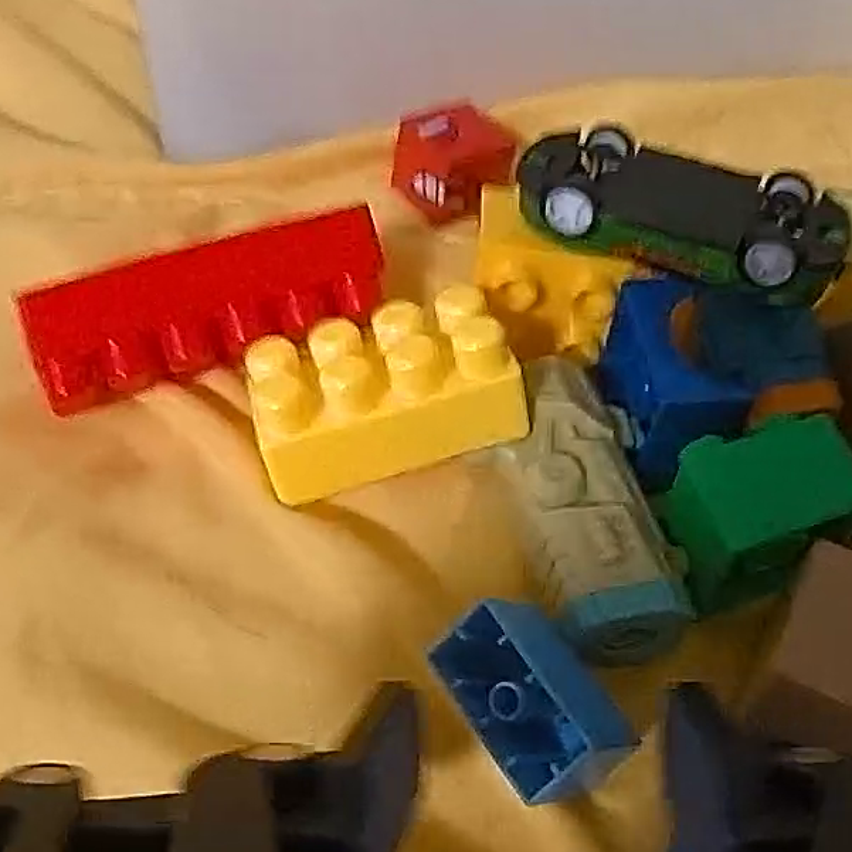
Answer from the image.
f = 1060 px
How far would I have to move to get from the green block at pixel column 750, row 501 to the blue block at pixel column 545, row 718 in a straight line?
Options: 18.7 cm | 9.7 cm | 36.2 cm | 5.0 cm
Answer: 5.0 cm
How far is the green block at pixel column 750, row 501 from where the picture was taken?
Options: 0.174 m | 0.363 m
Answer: 0.174 m
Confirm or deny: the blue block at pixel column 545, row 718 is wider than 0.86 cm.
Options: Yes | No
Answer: Yes
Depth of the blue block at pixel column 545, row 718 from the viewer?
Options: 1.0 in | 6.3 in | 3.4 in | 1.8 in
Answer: 6.3 in
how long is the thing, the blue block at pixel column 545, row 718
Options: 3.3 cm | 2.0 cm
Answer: 3.3 cm
